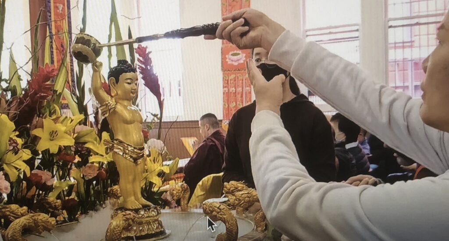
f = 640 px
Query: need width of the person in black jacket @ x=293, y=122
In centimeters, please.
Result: 43.1 cm.
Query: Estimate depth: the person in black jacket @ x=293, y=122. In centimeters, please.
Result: 265.7 cm.
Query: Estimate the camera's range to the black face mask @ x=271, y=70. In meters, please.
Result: 2.588 m.
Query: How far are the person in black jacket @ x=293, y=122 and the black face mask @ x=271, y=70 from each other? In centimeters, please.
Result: 24.1 cm.
